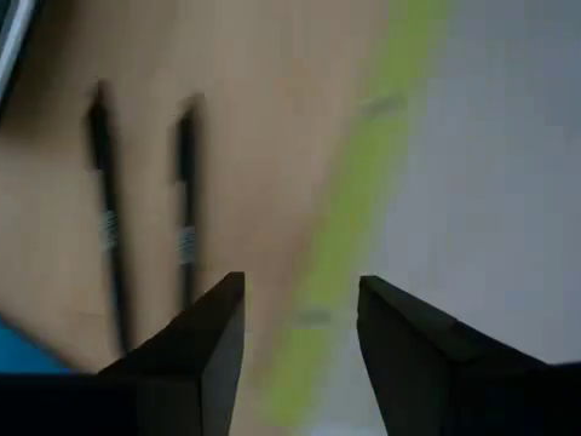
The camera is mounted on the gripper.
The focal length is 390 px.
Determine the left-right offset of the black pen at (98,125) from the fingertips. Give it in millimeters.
Left 91 millimeters.
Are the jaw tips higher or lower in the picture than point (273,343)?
Higher.
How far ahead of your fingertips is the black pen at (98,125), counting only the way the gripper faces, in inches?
4.2 inches.
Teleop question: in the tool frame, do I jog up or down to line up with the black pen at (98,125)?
Up.
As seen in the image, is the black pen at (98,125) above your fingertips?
Yes.
